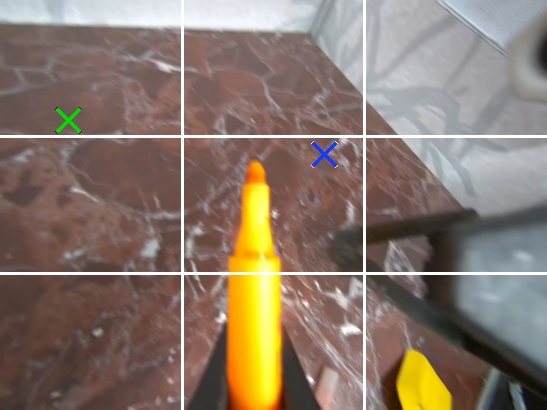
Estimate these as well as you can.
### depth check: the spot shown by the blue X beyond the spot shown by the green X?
Yep.

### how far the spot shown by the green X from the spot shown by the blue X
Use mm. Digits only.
370

